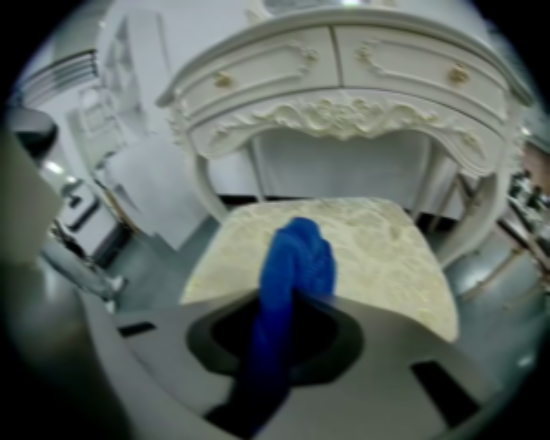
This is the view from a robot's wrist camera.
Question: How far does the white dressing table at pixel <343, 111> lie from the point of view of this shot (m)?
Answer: It's about 0.158 m away.

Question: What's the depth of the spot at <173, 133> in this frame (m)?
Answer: About 0.293 m from the camera.

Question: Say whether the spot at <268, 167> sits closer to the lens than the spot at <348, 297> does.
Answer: No

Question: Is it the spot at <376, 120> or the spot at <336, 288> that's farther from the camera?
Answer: It's the spot at <376, 120>.

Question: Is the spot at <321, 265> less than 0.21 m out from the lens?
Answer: Yes

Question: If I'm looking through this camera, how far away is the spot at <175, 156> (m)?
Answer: It's about 0.709 m away.

